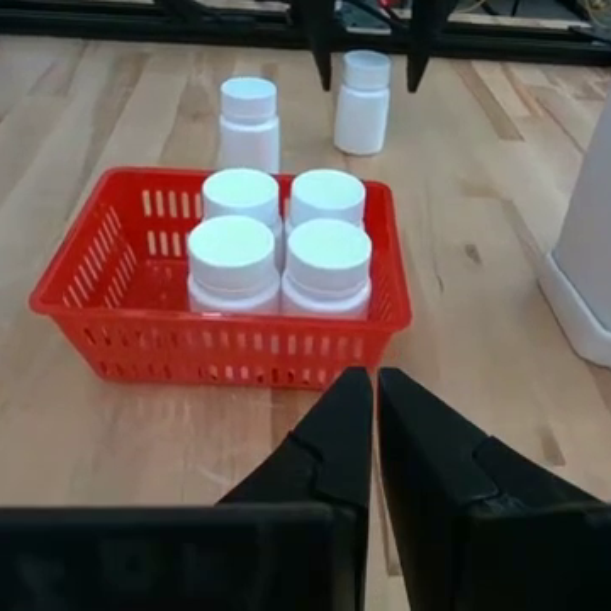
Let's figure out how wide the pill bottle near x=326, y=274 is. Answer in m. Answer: 0.034
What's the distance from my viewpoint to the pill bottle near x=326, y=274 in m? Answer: 0.224
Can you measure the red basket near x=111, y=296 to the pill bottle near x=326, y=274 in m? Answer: 0.124
